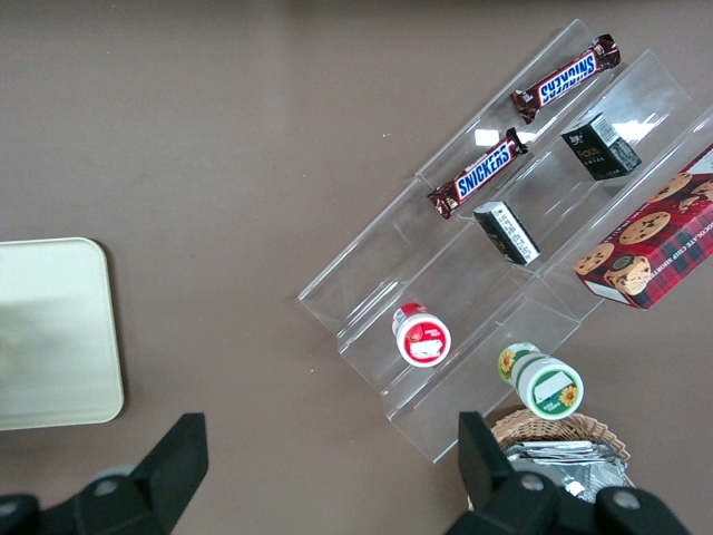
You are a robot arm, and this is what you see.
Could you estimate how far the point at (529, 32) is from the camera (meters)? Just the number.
0.59
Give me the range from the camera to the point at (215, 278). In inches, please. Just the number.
24
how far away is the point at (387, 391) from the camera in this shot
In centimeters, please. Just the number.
58
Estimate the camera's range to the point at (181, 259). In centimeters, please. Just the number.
60
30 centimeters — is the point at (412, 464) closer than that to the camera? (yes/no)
no
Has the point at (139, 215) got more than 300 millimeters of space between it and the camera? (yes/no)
yes
